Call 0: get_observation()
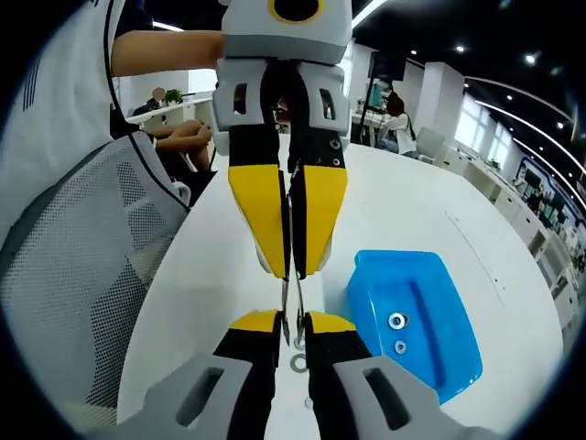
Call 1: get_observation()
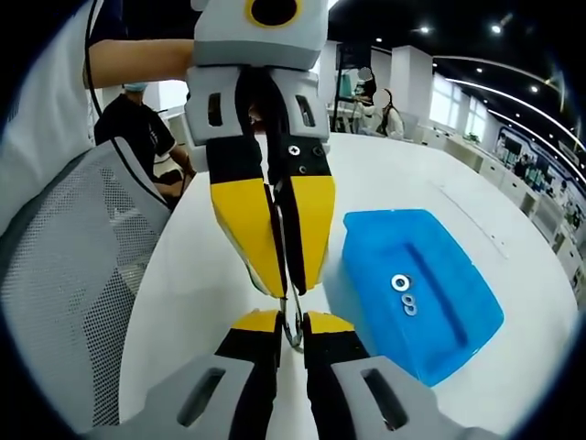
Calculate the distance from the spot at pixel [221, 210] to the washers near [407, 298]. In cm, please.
18.8
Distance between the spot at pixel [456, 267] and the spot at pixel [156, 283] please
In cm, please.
32.2
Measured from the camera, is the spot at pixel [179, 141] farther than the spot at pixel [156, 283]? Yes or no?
yes
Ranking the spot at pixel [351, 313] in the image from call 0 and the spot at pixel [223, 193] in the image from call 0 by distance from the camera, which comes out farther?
spot at pixel [223, 193] in the image from call 0
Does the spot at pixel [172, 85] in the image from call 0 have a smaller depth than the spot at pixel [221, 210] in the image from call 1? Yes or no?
no
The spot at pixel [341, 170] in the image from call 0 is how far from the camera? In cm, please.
8.3
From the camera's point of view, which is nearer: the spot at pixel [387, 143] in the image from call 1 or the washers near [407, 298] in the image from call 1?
washers near [407, 298] in the image from call 1
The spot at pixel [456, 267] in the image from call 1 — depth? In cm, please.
15.0
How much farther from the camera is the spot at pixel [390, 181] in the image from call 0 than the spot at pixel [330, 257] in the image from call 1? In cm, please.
26.7
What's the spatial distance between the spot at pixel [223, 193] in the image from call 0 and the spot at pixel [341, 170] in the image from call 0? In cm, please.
29.5
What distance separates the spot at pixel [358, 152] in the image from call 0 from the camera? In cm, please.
65.0
